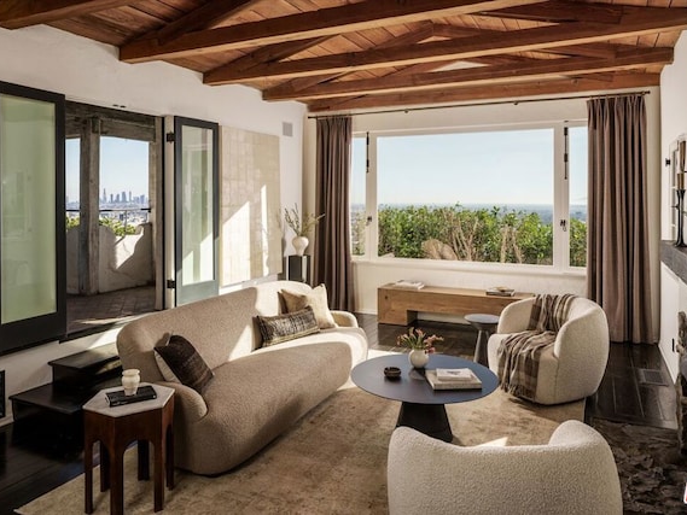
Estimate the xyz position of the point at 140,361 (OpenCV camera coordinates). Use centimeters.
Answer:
(-114, 59, 307)

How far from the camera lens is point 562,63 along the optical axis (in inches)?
199

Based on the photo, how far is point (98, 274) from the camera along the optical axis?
7654 millimetres

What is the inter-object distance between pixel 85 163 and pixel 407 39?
4.89 metres

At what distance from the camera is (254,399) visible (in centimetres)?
310

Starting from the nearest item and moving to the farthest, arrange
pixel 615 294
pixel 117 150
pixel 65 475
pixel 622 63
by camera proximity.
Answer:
pixel 65 475, pixel 622 63, pixel 615 294, pixel 117 150

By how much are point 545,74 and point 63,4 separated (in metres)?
4.06

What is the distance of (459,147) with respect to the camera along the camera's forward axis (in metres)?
6.76

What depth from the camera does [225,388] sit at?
3.14 meters

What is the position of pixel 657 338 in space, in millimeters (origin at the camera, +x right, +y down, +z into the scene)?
(3279, 845, 5560)

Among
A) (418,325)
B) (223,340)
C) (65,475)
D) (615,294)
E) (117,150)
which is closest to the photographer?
(65,475)

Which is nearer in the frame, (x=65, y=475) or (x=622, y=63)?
(x=65, y=475)

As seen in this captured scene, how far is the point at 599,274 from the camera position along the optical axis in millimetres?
5737

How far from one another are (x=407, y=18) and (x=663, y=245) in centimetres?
231

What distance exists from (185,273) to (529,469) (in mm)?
4303

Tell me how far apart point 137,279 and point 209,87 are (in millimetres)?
3820

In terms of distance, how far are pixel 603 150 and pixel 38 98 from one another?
5255 millimetres

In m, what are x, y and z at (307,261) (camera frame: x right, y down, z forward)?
(-0.45, 0.05, 6.75)

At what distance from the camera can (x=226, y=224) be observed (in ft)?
19.3

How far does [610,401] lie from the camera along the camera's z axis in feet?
13.2

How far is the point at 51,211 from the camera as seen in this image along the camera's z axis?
405 centimetres

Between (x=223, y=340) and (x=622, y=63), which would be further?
(x=622, y=63)

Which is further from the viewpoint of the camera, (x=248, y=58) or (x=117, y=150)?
(x=117, y=150)
